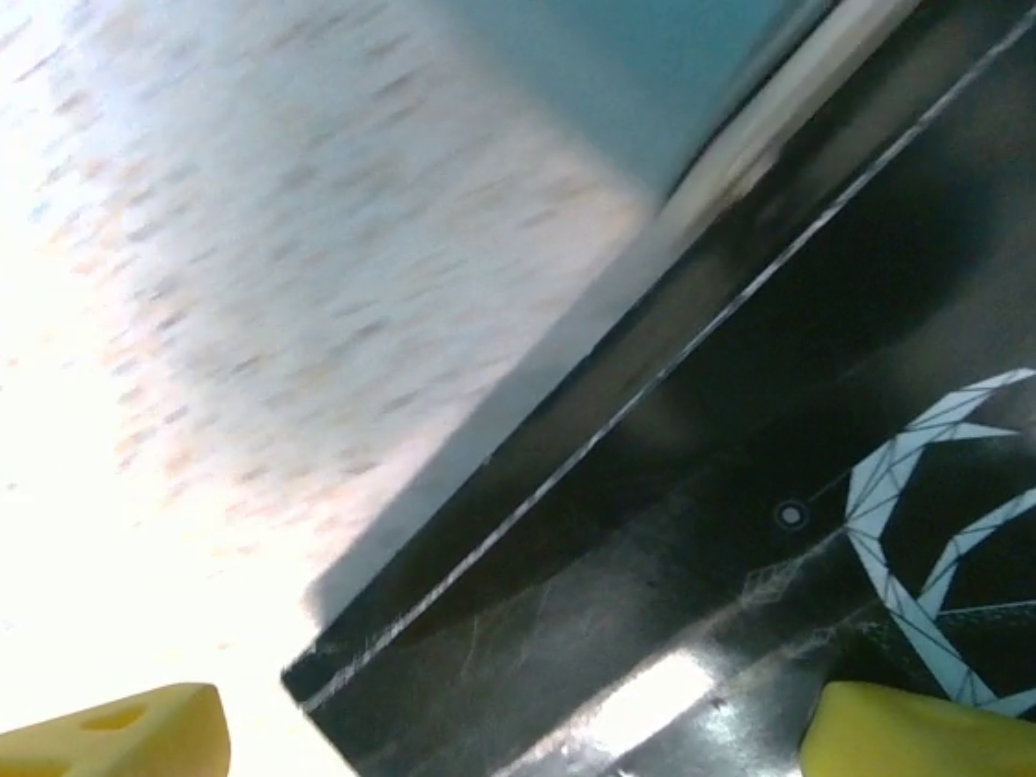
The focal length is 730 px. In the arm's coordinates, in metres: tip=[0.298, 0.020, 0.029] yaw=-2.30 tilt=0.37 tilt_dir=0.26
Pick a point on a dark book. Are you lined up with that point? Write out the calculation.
Dark book: pixel (728, 554)
Spot straight below the gripper: (545, 668)
Gap right in the picture ≈ 0.025 m
Gap up in the picture ≈ 0.021 m
Picture right, in the arm's axes = (cos(yaw), sin(yaw)) = (cos(-2.30), sin(-2.30)) = (-0.666, -0.746)
Picture up, in the arm's axes = (-sin(yaw), cos(yaw)) = (0.746, -0.666)
Move = gap right × picture right + gap up × picture up = 0.025 × (-0.666, -0.746) + 0.021 × (0.746, -0.666) = (-0.001, -0.033) m
New position = tip + move = (0.298, 0.020) + (-0.001, -0.033) = (0.297, -0.013) m
Distance to move = √((-0.001)² + (-0.033)²) = 0.033 m
Lined up (within 0.02 m)? 0.033 ≥ 0.02, so no
